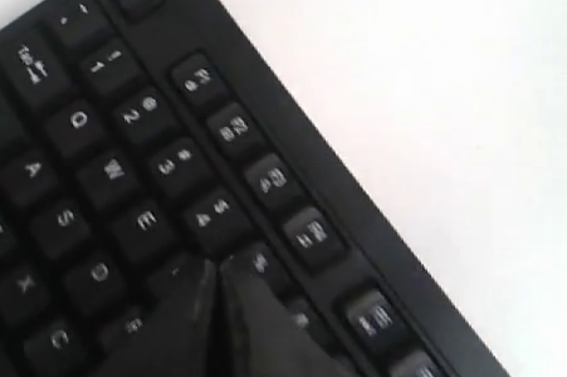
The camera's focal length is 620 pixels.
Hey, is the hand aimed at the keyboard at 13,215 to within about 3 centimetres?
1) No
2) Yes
1

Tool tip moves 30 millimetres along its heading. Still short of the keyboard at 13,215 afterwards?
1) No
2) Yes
2

